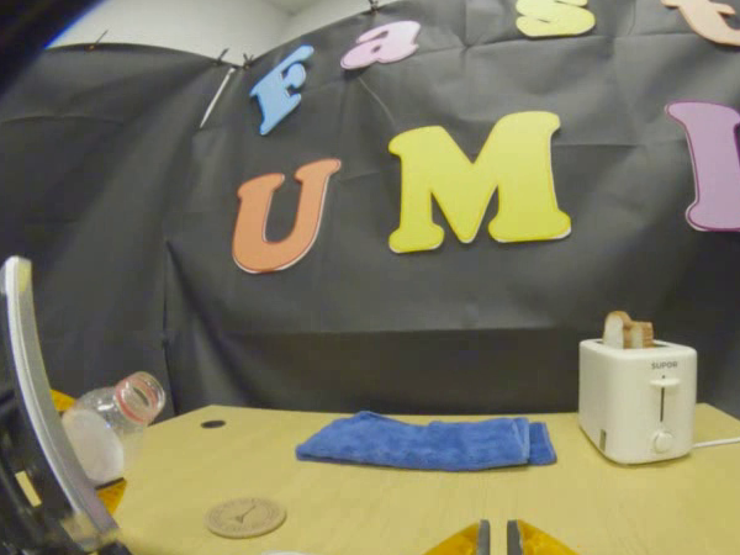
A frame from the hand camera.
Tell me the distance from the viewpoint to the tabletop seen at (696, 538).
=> Roughly 174 mm.
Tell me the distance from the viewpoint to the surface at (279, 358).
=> Roughly 925 mm.
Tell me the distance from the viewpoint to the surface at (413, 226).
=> Roughly 818 mm.
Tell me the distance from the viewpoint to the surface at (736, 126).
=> Roughly 488 mm.
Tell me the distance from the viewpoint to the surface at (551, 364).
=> Roughly 646 mm.
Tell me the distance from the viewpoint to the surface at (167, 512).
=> Roughly 359 mm.
